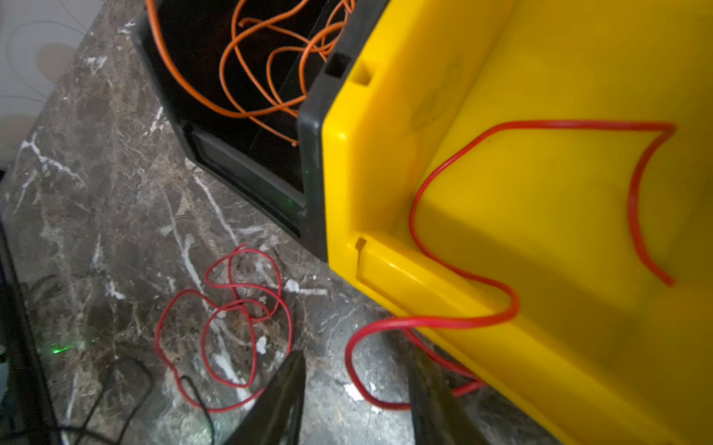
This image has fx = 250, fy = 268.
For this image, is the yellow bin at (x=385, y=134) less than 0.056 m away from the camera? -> no
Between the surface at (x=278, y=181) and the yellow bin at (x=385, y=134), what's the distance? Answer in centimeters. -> roughly 5.9 cm
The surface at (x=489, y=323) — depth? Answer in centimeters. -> roughly 7.5 cm
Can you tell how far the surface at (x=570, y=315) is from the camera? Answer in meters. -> roughly 0.102 m
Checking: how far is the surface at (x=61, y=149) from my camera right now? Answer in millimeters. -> roughly 288 mm
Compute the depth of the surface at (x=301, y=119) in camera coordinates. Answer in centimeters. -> roughly 7.1 cm
